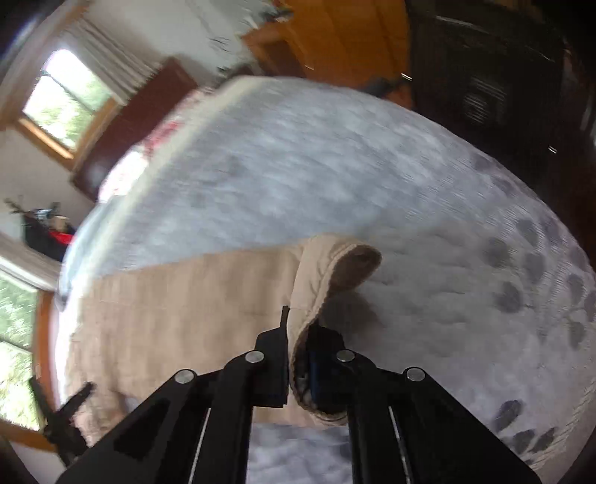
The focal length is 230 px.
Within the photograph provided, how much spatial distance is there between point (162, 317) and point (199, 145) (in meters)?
0.283

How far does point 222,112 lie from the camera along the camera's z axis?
1.126ft

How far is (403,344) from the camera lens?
4.59 inches

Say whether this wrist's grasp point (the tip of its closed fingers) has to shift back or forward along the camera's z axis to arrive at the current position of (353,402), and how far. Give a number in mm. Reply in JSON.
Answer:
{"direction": "back", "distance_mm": 73}

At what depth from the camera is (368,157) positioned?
0.170 metres

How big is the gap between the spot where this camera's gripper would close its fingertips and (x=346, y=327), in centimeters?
3.1

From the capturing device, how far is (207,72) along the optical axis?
1.724m

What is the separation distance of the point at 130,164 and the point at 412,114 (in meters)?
2.301

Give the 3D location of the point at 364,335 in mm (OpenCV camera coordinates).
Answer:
(40, 50, 129)

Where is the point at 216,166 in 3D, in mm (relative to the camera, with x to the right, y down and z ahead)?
(-105, -113, 265)

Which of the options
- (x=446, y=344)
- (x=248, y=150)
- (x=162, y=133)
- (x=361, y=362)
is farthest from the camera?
(x=162, y=133)

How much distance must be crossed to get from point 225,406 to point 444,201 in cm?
16.7

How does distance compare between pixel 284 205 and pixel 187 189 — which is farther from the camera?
pixel 187 189

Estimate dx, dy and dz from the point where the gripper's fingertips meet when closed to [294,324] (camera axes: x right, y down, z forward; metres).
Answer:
(-0.002, -0.008, -0.040)

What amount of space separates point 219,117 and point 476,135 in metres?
0.597

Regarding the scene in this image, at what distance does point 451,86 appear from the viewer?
1.140ft

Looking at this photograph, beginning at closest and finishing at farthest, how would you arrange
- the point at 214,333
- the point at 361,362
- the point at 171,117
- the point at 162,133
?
the point at 361,362 < the point at 214,333 < the point at 162,133 < the point at 171,117

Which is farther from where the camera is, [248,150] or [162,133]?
[162,133]

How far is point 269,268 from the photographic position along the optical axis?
152 millimetres

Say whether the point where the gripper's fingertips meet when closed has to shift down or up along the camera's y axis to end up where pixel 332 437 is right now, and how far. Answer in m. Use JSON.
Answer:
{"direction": "down", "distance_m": 0.083}

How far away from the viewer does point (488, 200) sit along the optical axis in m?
0.117

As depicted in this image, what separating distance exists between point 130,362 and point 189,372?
218 mm

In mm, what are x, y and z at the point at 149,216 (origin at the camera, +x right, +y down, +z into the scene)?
(-246, -61, 315)

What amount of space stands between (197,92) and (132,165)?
3.129 ft

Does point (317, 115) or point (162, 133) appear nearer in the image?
point (317, 115)

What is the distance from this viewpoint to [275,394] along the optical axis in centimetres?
6.2

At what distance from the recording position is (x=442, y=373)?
100 mm
